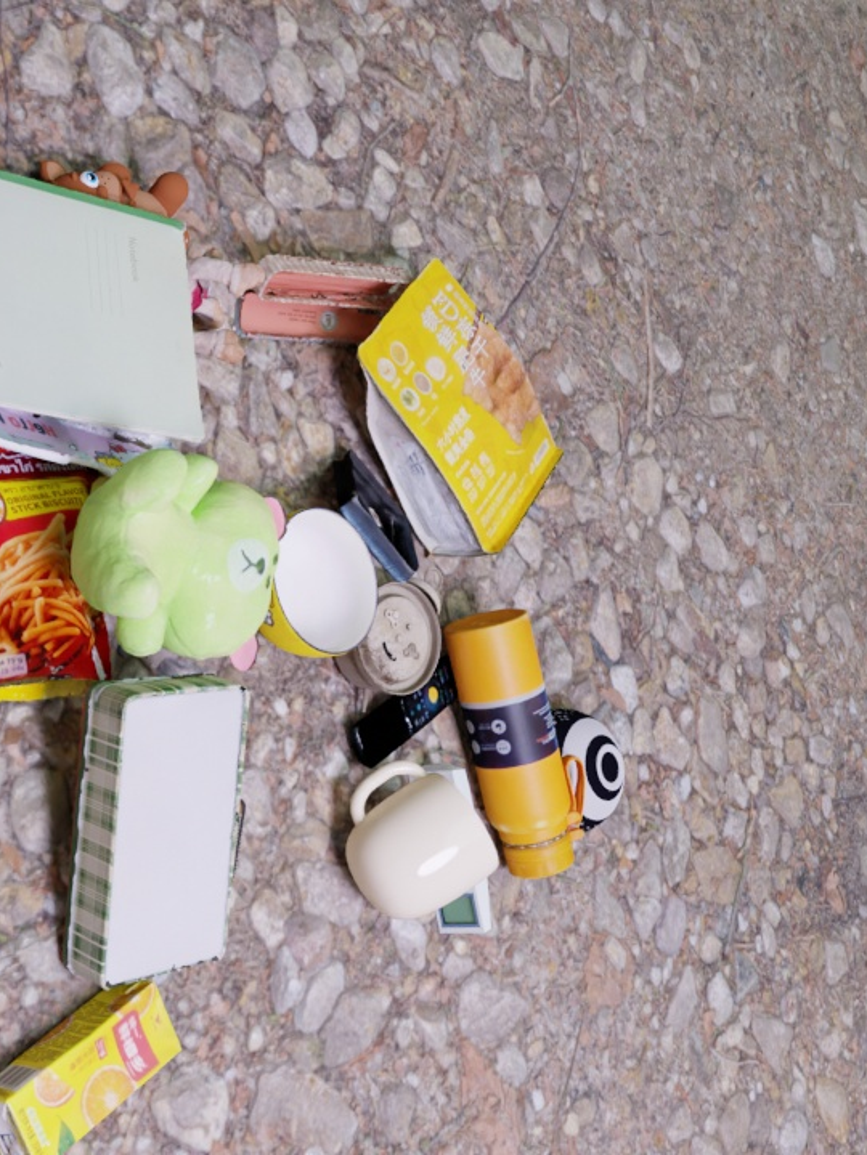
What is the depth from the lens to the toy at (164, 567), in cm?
101.8
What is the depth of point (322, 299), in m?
1.232
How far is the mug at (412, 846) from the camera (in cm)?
117.7
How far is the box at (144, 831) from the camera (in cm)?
100.2
